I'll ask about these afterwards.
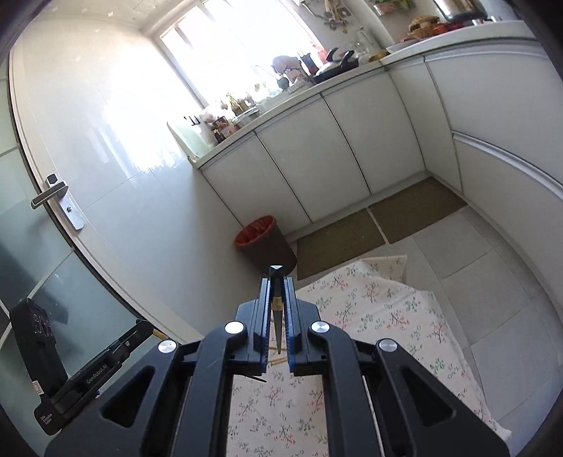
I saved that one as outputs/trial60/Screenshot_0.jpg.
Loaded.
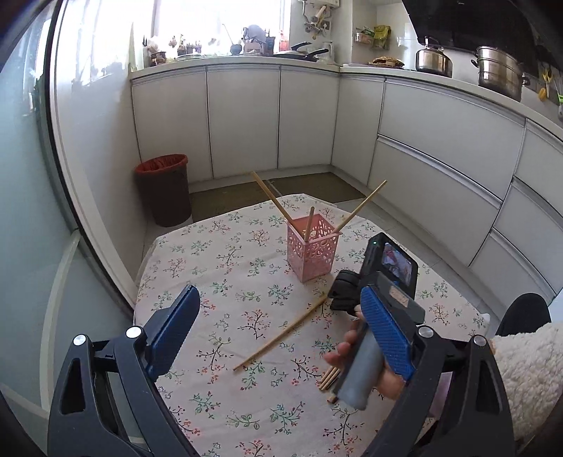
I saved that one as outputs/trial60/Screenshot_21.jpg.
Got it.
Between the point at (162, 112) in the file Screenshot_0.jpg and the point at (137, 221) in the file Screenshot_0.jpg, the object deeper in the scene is the point at (162, 112) in the file Screenshot_0.jpg.
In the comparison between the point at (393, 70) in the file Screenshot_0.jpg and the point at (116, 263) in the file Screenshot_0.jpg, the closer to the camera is the point at (116, 263) in the file Screenshot_0.jpg.
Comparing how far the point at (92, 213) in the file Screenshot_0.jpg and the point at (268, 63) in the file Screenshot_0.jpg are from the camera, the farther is the point at (268, 63) in the file Screenshot_0.jpg.
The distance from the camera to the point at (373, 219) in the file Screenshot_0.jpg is 115.1 centimetres.
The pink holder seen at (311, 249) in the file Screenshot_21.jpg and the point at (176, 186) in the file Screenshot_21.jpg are 76.8 centimetres apart.
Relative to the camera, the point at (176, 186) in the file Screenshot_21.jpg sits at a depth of 87.8 centimetres.
